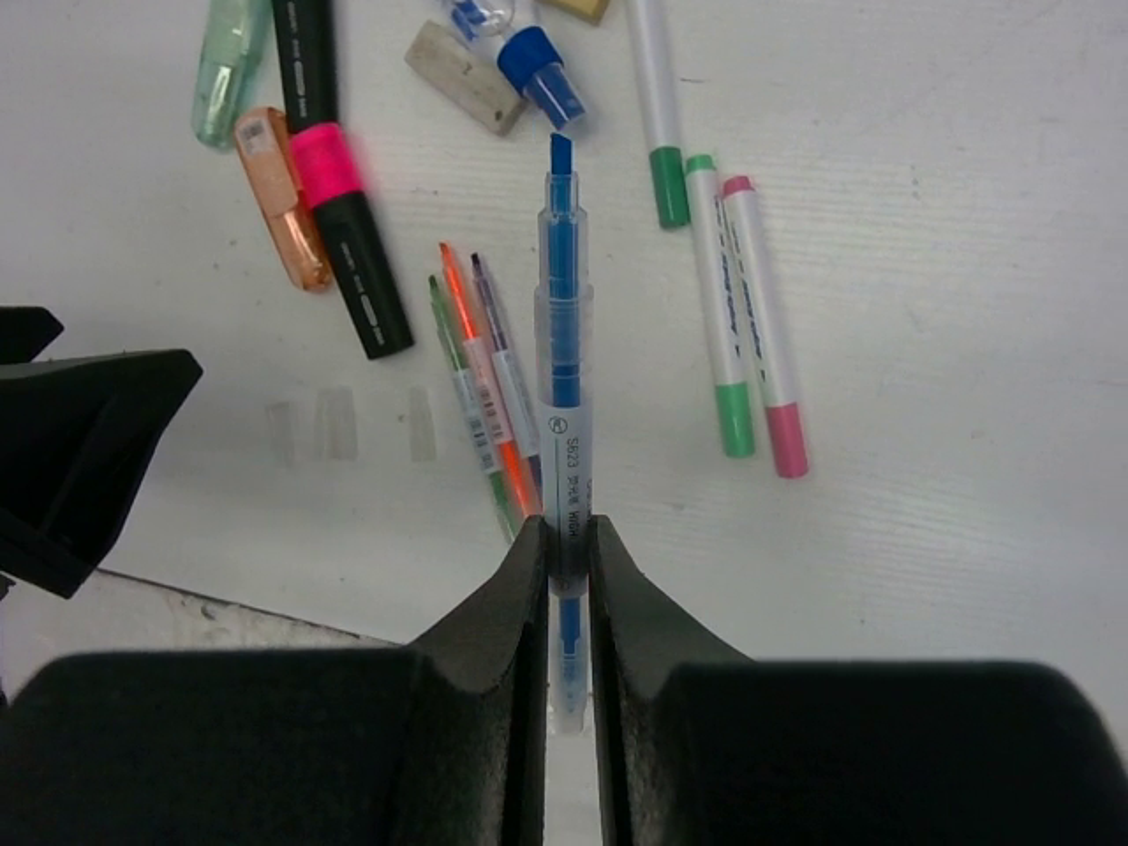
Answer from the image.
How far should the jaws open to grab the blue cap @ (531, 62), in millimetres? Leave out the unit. 18
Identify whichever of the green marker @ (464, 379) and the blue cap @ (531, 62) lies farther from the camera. green marker
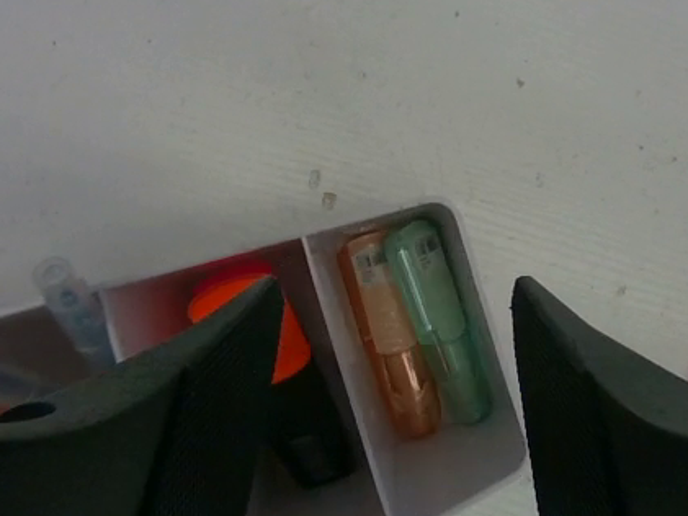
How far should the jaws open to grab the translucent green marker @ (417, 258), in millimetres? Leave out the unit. 18
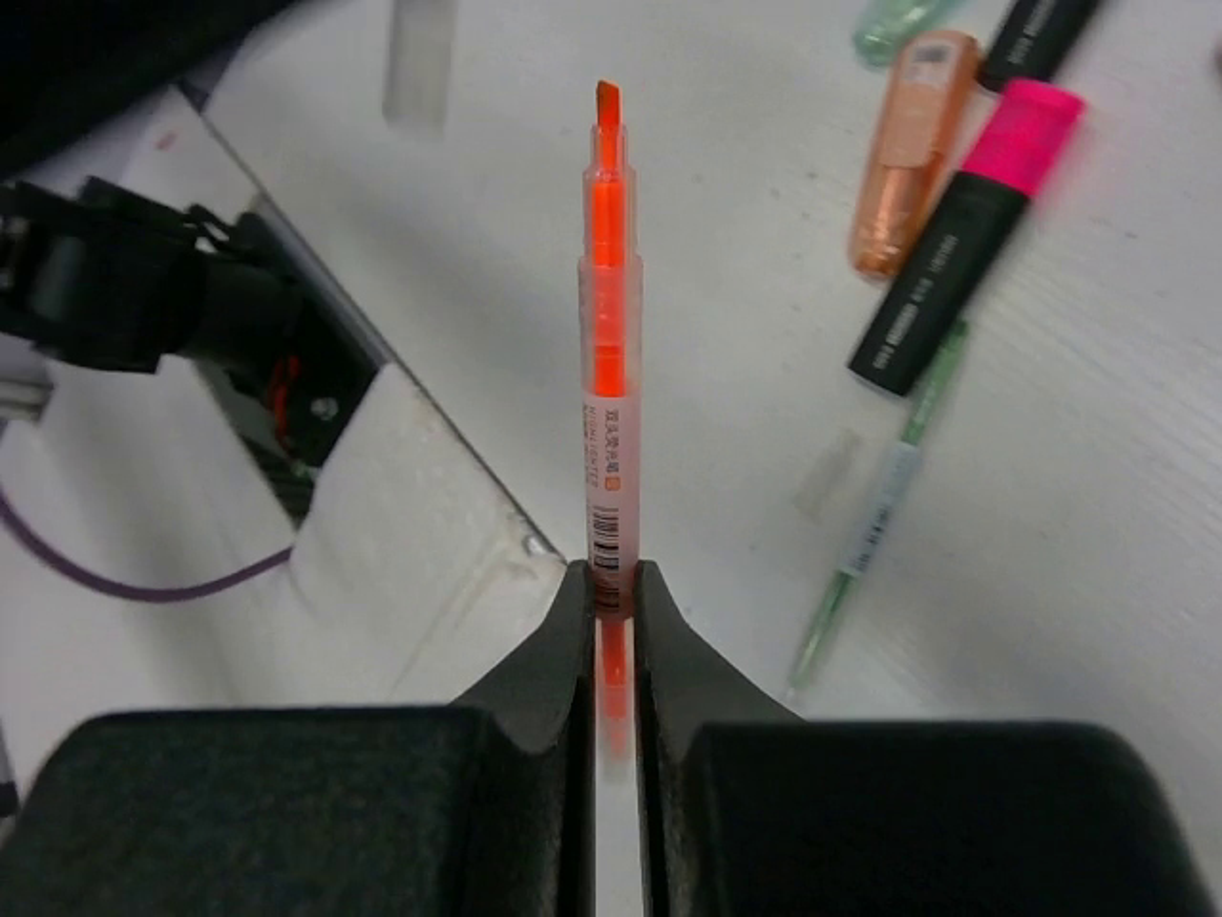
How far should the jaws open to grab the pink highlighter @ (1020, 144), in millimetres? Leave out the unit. 24
